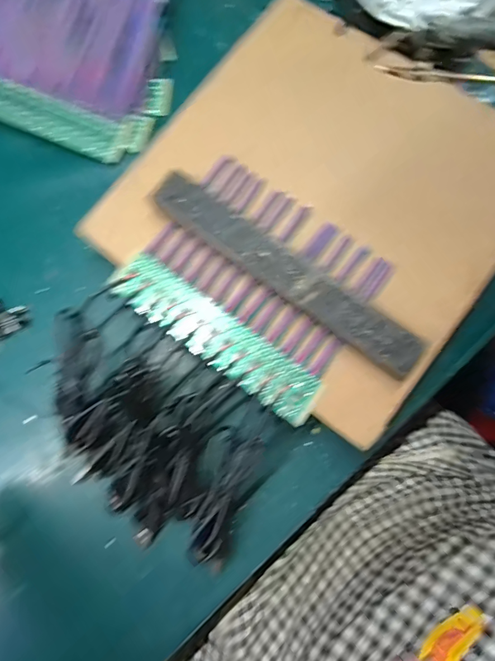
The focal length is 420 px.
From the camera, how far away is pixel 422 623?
0.231m

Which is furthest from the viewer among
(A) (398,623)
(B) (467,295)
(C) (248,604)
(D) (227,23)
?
(D) (227,23)

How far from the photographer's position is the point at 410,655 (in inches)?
8.51

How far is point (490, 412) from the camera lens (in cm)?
99.5

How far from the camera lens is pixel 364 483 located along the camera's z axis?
1.172ft

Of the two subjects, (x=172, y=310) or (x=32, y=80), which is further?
(x=32, y=80)

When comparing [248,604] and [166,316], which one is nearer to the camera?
[166,316]

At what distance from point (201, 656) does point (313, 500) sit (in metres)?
0.196

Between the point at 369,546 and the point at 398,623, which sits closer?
the point at 398,623

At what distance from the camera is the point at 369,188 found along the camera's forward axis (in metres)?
0.338

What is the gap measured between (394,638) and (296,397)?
14.3 centimetres

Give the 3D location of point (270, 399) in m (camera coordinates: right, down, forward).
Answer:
(0.015, 0.045, 0.281)

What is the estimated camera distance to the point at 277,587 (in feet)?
1.072

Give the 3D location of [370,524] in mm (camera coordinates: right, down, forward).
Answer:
(95, 150, 328)

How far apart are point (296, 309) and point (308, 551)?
0.194 metres

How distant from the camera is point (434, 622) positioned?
0.227 metres

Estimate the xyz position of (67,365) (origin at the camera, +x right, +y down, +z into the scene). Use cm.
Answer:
(-13.2, 2.6, 31.1)

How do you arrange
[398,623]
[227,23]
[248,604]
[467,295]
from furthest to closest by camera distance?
1. [227,23]
2. [248,604]
3. [467,295]
4. [398,623]

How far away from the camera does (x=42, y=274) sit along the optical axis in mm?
344

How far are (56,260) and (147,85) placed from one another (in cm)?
16.7

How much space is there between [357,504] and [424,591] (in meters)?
0.100

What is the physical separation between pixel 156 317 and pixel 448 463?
291 mm

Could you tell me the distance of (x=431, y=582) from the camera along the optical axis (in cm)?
24.5
